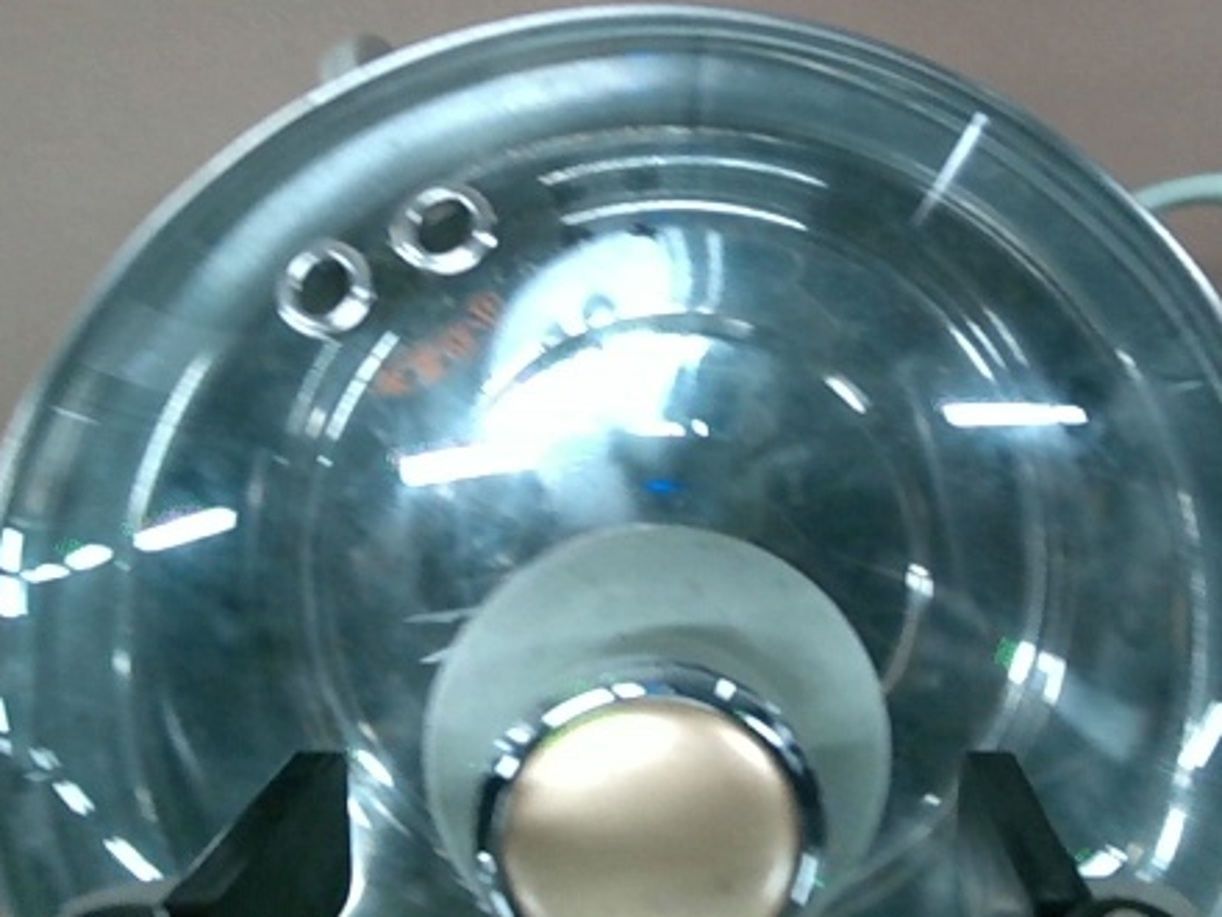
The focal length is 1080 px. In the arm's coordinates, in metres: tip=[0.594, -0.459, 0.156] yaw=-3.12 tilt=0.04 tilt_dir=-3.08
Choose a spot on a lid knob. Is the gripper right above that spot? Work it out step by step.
Lid knob: at (654, 837)
Spot straight below the gripper: (654, 777)
Gap right in the image: about 0.001 m
Gap up in the image: about 0.005 m (measured parallel to the ground, though from here the point appears below the landing spot)
Image right, in the arm's axes = (cos(yaw), sin(yaw)) = (cos(-3.12), sin(-3.12)) = (-1.000, -0.022)
Image up, in the arm's axes = (-sin(yaw), cos(yaw)) = (0.022, -1.000)
Move = gap right * image right + gap up * image up = 0.001 * (-1.000, -0.022) + 0.005 * (0.022, -1.000) = (-0.001, -0.005) m
Goal = tip + move = (0.594, -0.459) + (-0.001, -0.005) = (0.593, -0.464) m
Length of the move = sqrt((-0.001)^2 + (-0.005)^2) = 0.005 m
Lined up (within 0.02 m)? 0.005 < 0.02, so yes
